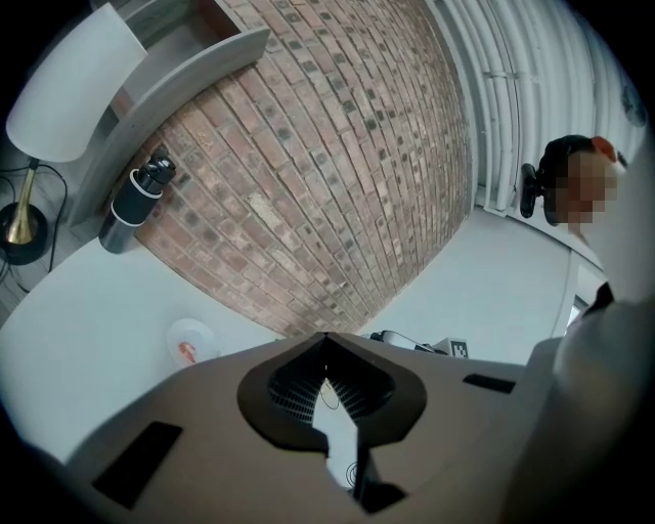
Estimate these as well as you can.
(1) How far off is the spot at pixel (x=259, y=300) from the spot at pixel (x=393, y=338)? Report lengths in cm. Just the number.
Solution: 49.8
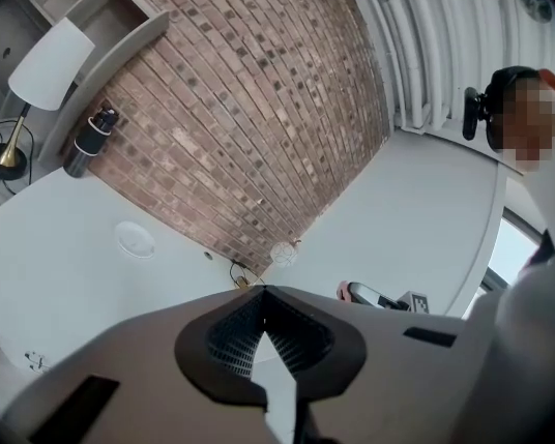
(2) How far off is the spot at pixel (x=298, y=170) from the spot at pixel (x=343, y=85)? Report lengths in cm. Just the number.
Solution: 61.2
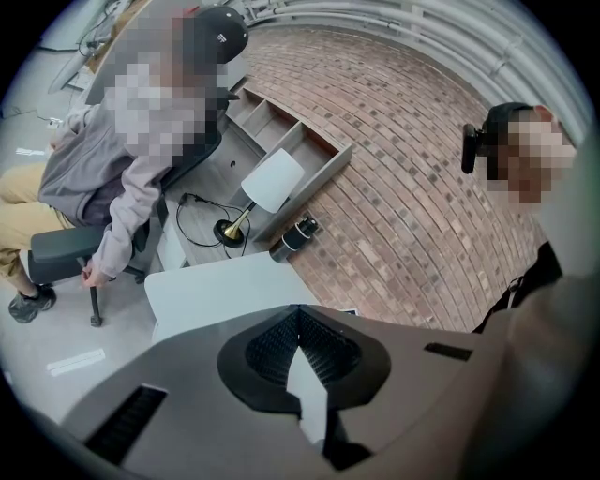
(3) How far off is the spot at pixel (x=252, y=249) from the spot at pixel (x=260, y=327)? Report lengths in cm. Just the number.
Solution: 56.3
